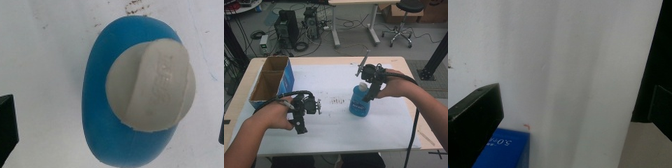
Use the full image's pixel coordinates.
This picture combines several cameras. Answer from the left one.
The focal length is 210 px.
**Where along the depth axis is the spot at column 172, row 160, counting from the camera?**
0.272 metres

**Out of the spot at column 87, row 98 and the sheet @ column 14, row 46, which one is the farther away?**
the sheet @ column 14, row 46

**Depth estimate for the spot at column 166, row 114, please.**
0.073 metres

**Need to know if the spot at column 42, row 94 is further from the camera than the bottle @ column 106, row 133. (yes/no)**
yes

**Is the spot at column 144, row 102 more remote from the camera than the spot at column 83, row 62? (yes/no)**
no

